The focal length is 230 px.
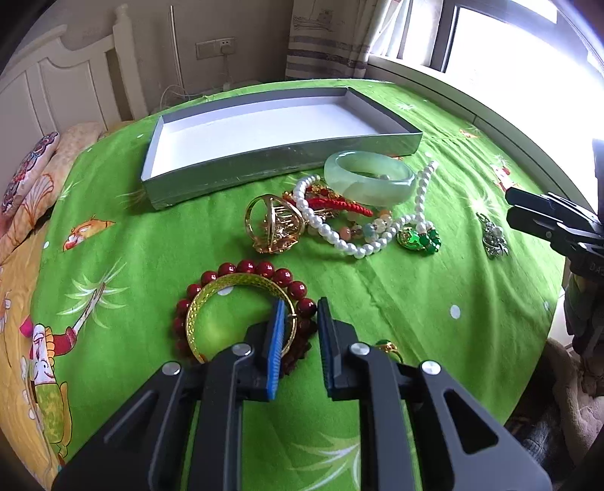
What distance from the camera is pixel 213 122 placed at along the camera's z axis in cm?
26.6

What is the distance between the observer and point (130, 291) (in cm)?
12.8

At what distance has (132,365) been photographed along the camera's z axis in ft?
0.330

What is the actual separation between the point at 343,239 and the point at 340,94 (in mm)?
292

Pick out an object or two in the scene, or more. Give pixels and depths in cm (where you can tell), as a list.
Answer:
- cloth [376, 294]: 14.0 cm
- red beads [246, 266]: 13.8 cm
- jade bangle [371, 181]
- box [227, 178]: 18.1 cm
- pearls [340, 235]: 15.6 cm
- gold bangle [227, 280]

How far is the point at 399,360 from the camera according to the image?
0.115 m

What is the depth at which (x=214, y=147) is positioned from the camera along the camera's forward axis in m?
0.225

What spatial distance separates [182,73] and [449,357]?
3.842 feet

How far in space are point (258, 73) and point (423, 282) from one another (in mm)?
1173

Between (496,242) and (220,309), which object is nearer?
(220,309)

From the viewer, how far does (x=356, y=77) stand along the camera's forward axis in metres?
0.575

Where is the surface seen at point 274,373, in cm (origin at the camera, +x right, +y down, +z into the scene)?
(-0.9, 4.2, 7.0)

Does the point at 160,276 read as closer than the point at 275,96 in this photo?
Yes

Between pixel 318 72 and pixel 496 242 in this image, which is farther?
pixel 318 72

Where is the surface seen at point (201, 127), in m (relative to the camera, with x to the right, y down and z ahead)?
(-0.133, -0.161, 0.258)

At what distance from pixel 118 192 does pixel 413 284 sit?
0.942 ft

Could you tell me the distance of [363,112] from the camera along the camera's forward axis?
29.3cm

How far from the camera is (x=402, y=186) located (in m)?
0.154
